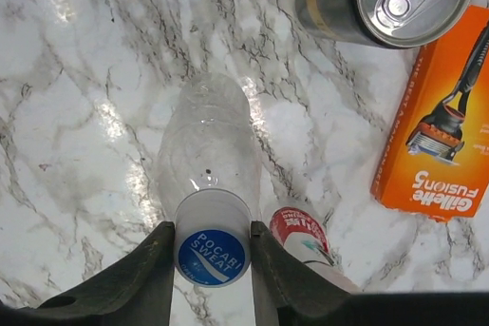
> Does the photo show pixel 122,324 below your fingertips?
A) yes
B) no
A
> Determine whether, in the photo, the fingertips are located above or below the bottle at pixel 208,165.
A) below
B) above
A
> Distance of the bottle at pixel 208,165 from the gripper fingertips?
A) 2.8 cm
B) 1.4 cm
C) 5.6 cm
A
